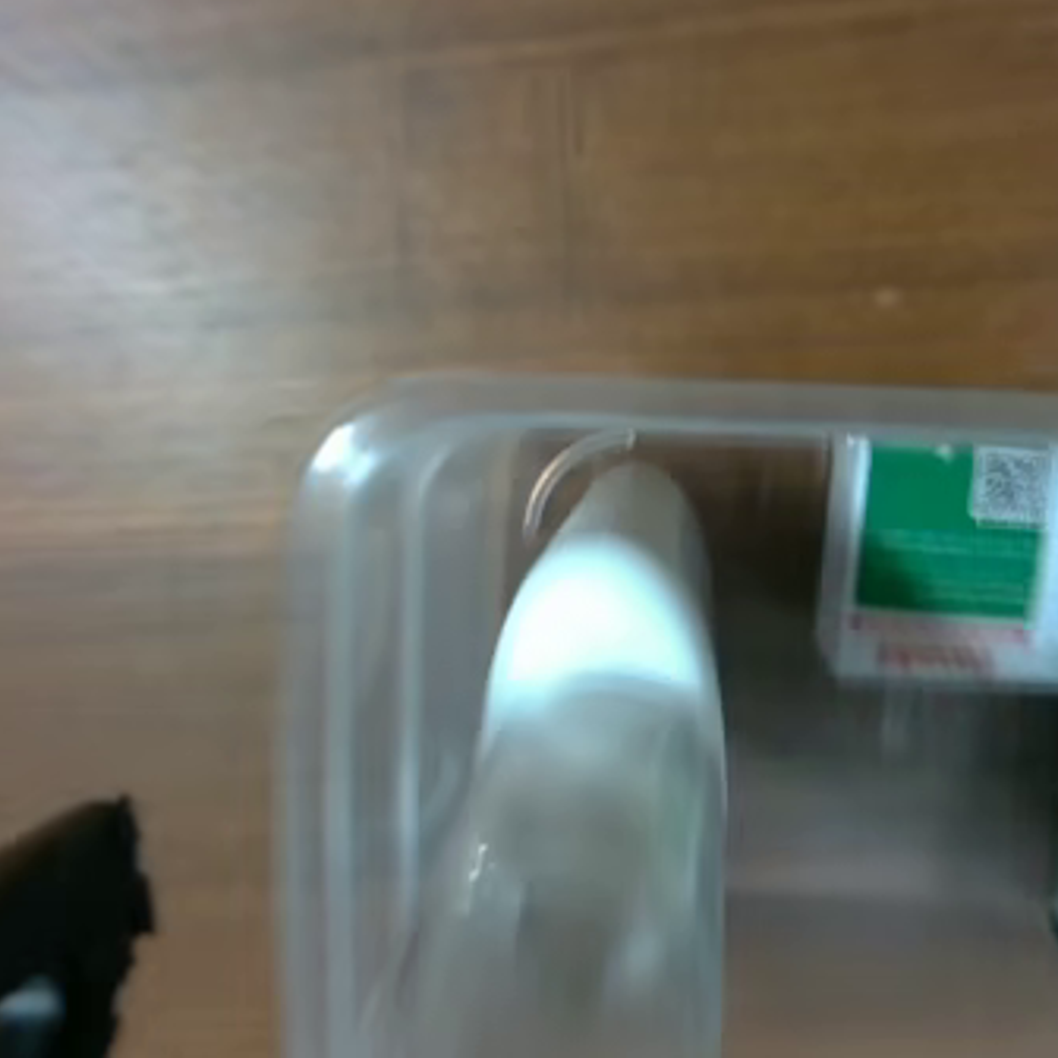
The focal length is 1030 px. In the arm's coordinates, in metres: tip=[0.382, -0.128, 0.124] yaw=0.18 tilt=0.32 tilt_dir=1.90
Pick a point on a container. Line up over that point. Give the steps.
Container: at (895, 779)
Spot straight below the gripper: (649, 560)
Offset right in the image ≈ 0.058 m
Offset up in the image ≈ -0.051 m
Image right, in the arm's axes = (cos(yaw), sin(yaw)) = (cos(0.18), sin(0.18)) = (0.984, 0.179)
Image up, in the arm's axes = (-sin(yaw), cos(yaw)) = (-0.179, 0.984)
Move = offset right × image right + offset up × image up = 0.058 × (0.984, 0.179) + (-0.051) × (-0.179, 0.984) = (0.066, -0.040) m
New position = tip + move = (0.382, -0.128) + (0.066, -0.040) = (0.448, -0.168) m
Distance to move = √(0.066² + (-0.040)²) = 0.077 m
Already lined up (within 0.02 m)? 0.077 ≥ 0.02, so no
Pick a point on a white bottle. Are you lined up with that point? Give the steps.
White bottle: at (568, 943)
Spot straight below the gripper: (649, 560)
Offset right in the image ≈ -0.003 m
Offset up in the image ≈ -0.008 m
Image right, in the arm's axes = (cos(yaw), sin(yaw)) = (cos(0.18), sin(0.18)) = (0.984, 0.179)
Image up, in the arm's axes = (-sin(yaw), cos(yaw)) = (-0.179, 0.984)
Move = offset right × image right + offset up × image up = -0.003 × (0.984, 0.179) + (-0.008) × (-0.179, 0.984) = (-0.002, -0.008) m
New position = tip + move = (0.382, -0.128) + (-0.002, -0.008) = (0.380, -0.136) m
Distance to move = √((-0.002)² + (-0.008)²) = 0.008 m
Lined up (within 0.02 m)? 0.008 < 0.02, so yes
